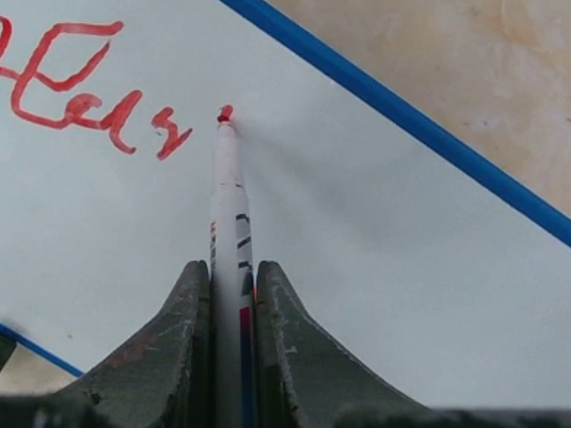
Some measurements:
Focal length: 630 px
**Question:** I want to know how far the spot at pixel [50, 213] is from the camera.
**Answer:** 9.2 inches

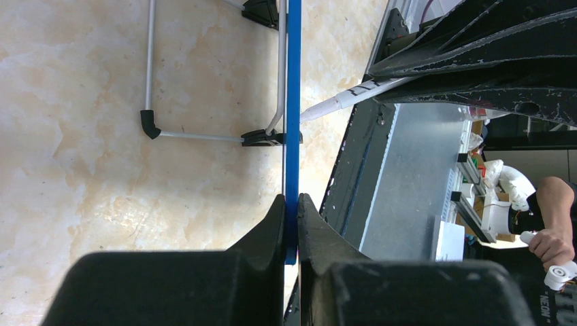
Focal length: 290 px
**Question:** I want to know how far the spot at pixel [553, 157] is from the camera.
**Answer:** 119.1 inches

